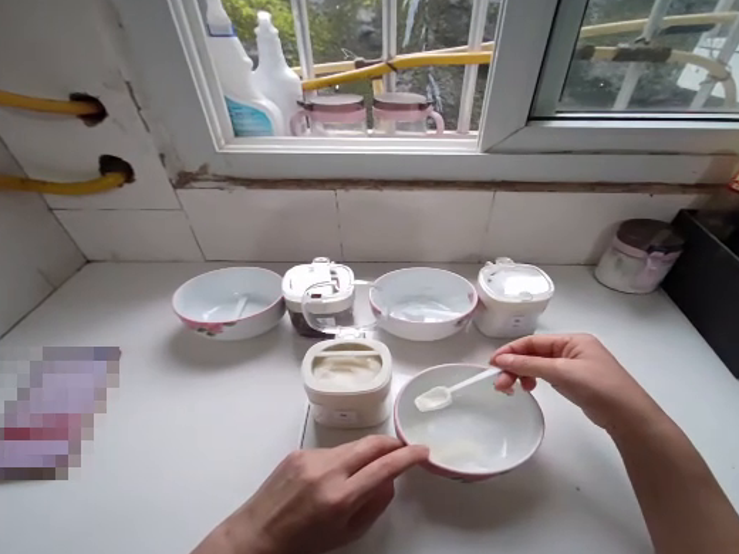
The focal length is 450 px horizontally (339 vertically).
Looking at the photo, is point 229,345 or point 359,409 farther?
point 229,345

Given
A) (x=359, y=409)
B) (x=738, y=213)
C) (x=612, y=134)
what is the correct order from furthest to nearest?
(x=612, y=134) → (x=738, y=213) → (x=359, y=409)

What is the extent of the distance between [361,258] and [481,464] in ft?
1.272

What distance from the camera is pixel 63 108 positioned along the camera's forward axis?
48.3cm

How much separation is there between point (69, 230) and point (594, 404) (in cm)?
67.2

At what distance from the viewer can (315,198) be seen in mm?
571

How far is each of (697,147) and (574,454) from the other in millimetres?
505

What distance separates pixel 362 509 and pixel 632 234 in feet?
1.669

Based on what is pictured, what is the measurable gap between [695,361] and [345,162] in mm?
508

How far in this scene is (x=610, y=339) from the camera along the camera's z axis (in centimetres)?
51.3

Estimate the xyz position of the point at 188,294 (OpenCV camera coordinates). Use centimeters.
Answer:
(-20.5, 2.7, 52.4)

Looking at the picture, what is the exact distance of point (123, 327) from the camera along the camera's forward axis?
0.562m

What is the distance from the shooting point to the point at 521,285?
1.487 feet

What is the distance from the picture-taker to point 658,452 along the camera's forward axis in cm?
27.1

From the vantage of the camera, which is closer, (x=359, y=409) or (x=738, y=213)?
(x=359, y=409)

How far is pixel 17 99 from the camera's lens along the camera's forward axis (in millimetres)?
471

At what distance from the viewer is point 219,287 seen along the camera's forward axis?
0.545 m

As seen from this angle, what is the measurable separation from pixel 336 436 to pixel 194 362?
0.704ft

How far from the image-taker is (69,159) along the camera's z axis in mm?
544

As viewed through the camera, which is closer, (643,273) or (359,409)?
(359,409)

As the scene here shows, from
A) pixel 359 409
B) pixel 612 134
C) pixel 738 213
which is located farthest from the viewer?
pixel 612 134

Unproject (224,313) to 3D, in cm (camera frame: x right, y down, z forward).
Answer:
(-16.8, 5.7, 53.5)

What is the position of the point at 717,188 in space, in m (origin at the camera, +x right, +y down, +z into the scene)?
(0.428, -0.145, 0.519)
